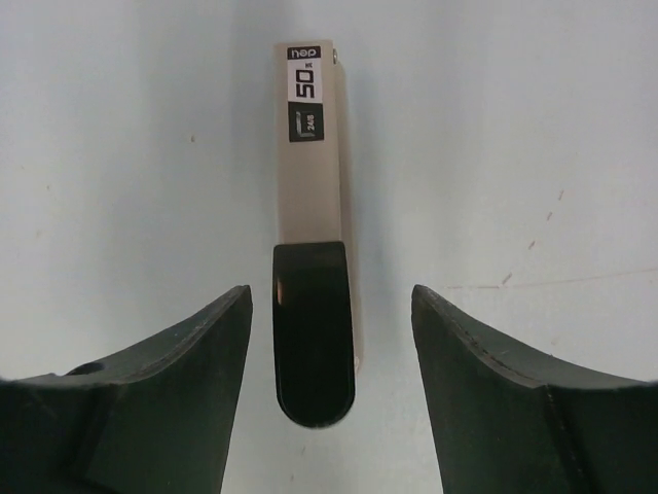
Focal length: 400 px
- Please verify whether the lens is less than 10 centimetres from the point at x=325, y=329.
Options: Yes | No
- No
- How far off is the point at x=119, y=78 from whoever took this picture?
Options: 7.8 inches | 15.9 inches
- 7.8 inches
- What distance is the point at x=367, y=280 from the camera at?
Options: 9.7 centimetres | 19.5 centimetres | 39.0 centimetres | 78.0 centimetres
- 19.5 centimetres
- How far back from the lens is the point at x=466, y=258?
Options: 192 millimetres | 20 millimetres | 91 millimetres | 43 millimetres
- 192 millimetres
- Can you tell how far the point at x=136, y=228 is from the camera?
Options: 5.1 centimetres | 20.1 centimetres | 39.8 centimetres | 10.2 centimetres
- 20.1 centimetres
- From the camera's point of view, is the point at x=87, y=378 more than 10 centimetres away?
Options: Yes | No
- No
